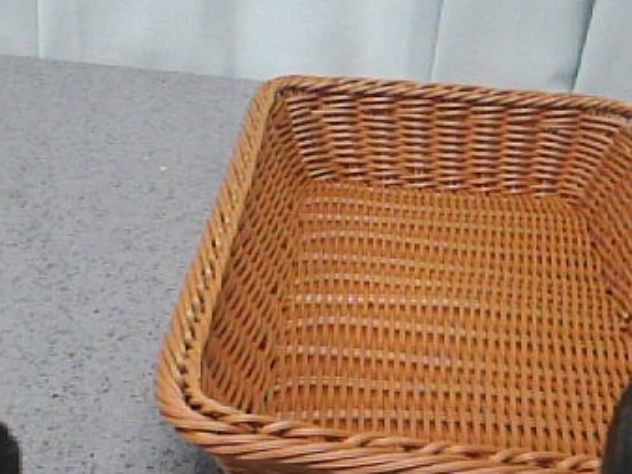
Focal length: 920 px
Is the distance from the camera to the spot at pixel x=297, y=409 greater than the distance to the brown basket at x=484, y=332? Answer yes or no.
no
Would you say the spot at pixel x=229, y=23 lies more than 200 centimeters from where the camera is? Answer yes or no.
no
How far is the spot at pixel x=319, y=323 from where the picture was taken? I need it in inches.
It's about 17.3 inches away.
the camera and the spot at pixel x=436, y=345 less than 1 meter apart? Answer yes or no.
yes
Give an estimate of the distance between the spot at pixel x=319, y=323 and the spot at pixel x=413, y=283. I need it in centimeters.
roughly 6.4 centimeters
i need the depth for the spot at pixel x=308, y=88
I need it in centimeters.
The depth is 56.3 centimeters.
